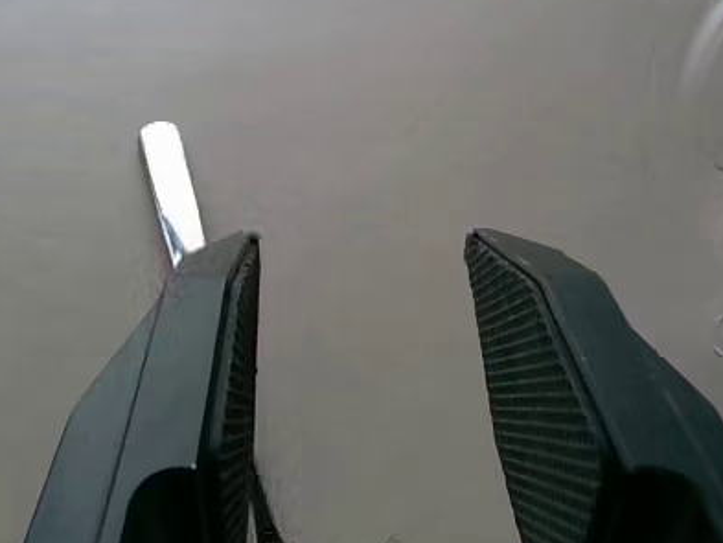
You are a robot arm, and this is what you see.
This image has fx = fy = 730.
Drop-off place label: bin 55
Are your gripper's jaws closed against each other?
No, there is a wide gap between the jaws.
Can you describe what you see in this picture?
My dark ridged gripper jaws are open above a plain grey surface, with a shiny metal strip like a utensil handle partly hidden behind the left jaw.
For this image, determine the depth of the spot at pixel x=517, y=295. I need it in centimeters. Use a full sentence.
Along the camera's viewing axis, the spot at pixel x=517, y=295 is 8.7 centimetres out.
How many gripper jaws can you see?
Two jaws.
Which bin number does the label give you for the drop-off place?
The label gives bin 55.
